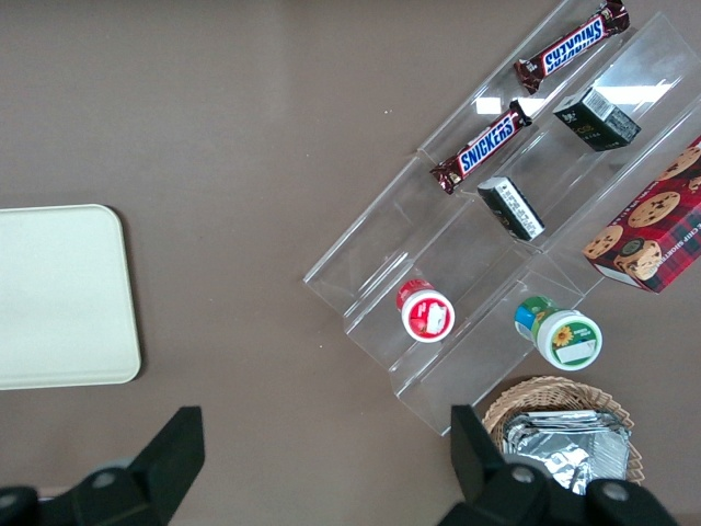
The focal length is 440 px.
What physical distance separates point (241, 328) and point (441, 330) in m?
0.335

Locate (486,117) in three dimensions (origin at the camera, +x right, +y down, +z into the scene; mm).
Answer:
(169, -185, 568)

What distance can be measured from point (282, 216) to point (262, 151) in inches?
3.55

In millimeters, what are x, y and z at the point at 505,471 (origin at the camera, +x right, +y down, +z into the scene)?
(34, 49, 101)

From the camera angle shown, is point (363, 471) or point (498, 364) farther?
point (363, 471)

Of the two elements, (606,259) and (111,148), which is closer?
(606,259)

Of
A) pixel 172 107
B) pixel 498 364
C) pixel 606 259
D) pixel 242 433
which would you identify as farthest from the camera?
pixel 242 433

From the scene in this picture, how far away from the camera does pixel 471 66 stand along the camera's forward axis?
0.563 meters

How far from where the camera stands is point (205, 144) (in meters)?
0.585

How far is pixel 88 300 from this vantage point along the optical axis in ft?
2.042

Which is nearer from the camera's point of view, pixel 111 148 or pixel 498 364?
pixel 498 364

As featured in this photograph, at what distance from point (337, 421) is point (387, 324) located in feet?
0.588

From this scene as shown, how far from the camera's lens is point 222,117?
1.899 ft

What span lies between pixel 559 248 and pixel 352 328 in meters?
0.284

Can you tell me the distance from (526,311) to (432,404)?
19.1 cm

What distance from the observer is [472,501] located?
99 mm

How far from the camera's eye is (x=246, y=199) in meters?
0.596

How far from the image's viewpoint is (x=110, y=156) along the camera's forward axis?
1.935 feet

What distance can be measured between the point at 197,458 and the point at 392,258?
47.8cm

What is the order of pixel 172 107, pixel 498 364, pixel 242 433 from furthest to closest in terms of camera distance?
1. pixel 242 433
2. pixel 172 107
3. pixel 498 364

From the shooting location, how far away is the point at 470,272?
604mm

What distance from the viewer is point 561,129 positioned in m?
0.566

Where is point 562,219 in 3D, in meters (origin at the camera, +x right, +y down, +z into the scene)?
(0.270, -0.053, 0.575)
